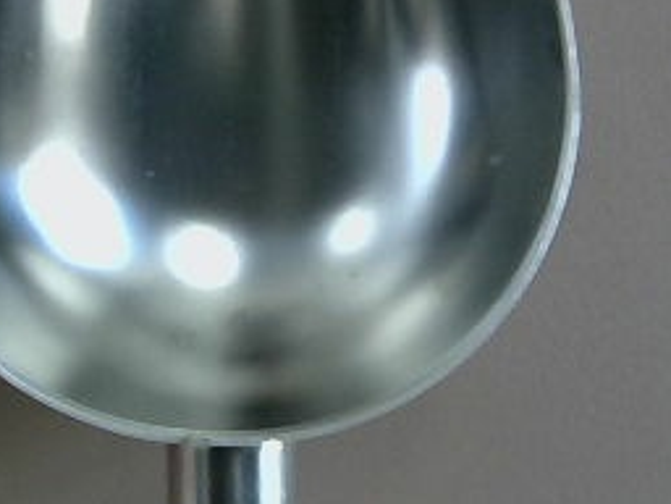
Q: From the camera's point of view, is the spot at pixel (509, 27) more than 50 cm away? Write 1 for yes and 0 for no.
A: 0
Q: From the camera's point of view, is the spot at pixel (352, 77) more than 10 cm away? Write 1 for yes and 0 for no.
A: 1
Q: From the camera's point of view, is the spot at pixel (210, 395) more than 29 cm away? Write 1 for yes and 0 for no.
A: 0
Q: From the camera's point of view, is the spot at pixel (402, 164) more than 10 cm away? Write 1 for yes and 0 for no.
A: 1
